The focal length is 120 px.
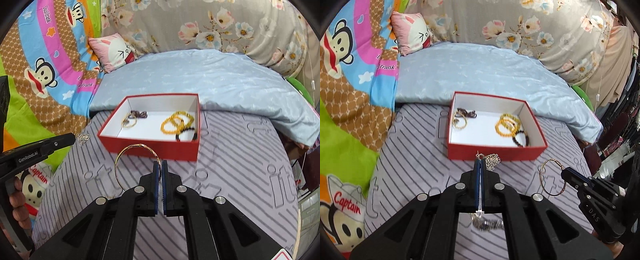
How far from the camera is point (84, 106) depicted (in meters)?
0.453

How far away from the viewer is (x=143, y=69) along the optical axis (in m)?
0.680

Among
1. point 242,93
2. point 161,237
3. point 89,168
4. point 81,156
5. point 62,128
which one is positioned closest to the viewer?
point 161,237

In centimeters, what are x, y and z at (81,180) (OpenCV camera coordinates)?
(-20.1, 11.7, 25.4)

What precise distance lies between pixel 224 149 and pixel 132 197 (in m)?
0.254

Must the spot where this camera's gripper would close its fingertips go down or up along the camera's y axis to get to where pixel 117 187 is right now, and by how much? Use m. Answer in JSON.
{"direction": "down", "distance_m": 0.077}

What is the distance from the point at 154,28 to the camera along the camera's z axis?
750 mm

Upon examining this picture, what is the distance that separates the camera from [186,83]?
1.491 feet

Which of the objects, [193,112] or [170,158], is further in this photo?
[193,112]

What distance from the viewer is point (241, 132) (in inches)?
11.22

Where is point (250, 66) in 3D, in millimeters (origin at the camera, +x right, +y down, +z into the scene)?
(669, -503, 630)

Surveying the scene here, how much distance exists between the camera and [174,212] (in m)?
0.065

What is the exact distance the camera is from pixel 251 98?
1.123ft

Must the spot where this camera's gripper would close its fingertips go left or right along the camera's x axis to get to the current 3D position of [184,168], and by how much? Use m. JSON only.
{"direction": "right", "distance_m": 0.049}

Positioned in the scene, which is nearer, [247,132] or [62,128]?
[247,132]

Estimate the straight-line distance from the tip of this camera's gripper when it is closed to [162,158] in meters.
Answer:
0.145

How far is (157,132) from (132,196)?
0.270m

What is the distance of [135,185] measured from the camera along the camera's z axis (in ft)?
0.779

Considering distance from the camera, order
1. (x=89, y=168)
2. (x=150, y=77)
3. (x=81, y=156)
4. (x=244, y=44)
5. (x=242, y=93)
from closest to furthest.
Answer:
1. (x=89, y=168)
2. (x=81, y=156)
3. (x=242, y=93)
4. (x=150, y=77)
5. (x=244, y=44)

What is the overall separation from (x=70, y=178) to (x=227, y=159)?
0.403m

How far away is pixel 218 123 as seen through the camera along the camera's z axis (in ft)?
1.061

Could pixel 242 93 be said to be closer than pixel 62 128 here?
Yes

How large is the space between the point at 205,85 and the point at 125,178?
41.4 centimetres

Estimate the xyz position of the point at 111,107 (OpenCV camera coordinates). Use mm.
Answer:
(-184, -103, 435)

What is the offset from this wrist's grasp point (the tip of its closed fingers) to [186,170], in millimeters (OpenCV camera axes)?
(53, 37, 115)

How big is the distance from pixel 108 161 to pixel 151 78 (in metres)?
0.422

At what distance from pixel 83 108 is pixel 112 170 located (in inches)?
13.64
